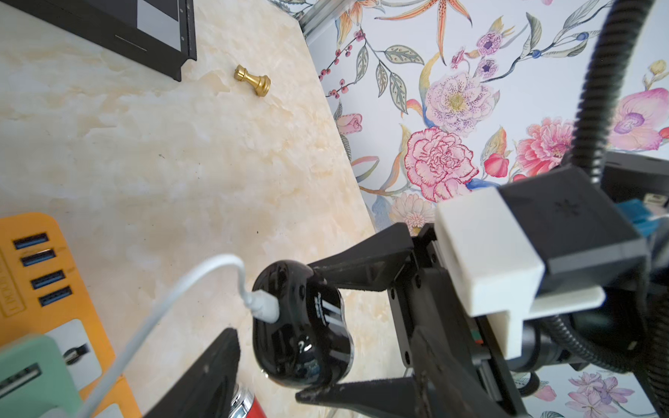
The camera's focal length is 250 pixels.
In the actual world, the spot at (570, 268) is how far from the spot at (166, 164)?

approximately 283 millimetres

Let me know the depth of the spot at (570, 268).

approximately 68 millimetres

Given 400 millimetres, is the spot at (113, 270) nearer the camera than that?

yes

Would you say the spot at (142, 186) or the spot at (436, 190) is farther from the camera?

the spot at (436, 190)

Distance of the spot at (166, 164) from the lens?

approximately 235 millimetres

How far is the spot at (100, 29) from me, looking through this camera?

approximately 203 millimetres

From the camera, how far is the spot at (399, 67)?

approximately 551 millimetres

Measure how far the spot at (142, 186) and the spot at (436, 190) are from each other.

approximately 517 millimetres

